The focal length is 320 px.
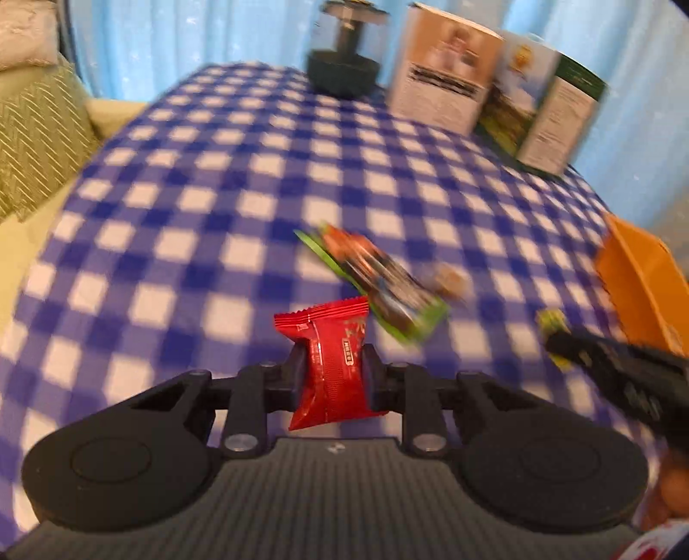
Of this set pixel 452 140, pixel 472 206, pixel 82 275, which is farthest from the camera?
pixel 452 140

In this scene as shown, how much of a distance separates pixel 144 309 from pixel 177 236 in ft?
0.223

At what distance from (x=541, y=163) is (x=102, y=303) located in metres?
0.568

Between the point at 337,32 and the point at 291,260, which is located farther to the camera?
the point at 337,32

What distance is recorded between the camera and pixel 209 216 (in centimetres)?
24.5

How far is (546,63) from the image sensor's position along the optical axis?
0.293 metres

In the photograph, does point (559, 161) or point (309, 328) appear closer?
point (309, 328)

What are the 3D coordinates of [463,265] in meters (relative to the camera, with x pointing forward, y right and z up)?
(0.264, 0.112, 0.006)

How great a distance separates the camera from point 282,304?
0.209 metres

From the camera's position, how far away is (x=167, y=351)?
0.560 ft

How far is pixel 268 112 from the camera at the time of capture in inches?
14.92

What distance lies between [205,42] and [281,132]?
0.649 metres

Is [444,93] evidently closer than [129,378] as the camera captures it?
No

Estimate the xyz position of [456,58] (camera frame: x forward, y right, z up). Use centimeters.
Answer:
(36.6, 17.6, 31.1)

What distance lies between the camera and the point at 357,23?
38.1 centimetres

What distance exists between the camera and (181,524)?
3.5 cm

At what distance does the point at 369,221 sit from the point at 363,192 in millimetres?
39

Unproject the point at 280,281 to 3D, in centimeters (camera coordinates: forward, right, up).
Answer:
(22.0, -3.8, -0.6)

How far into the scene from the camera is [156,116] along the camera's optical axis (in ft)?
1.108

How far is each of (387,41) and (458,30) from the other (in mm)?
132

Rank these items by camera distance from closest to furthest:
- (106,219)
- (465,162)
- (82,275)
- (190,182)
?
(82,275) < (106,219) < (190,182) < (465,162)

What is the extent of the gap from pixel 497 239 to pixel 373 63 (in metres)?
0.357

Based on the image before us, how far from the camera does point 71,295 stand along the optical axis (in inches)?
6.82
